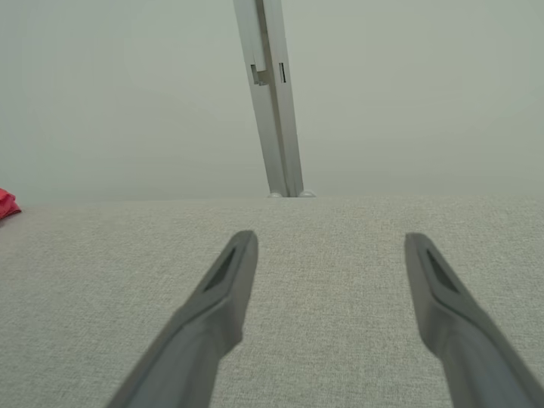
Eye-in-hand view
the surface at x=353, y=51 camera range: 65.4 cm
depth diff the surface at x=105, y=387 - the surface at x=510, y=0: -30.2 cm
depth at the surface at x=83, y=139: 87.0 cm
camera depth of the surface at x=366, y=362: 23.6 cm
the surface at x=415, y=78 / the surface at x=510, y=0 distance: 18.6 cm
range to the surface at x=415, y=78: 64.7 cm
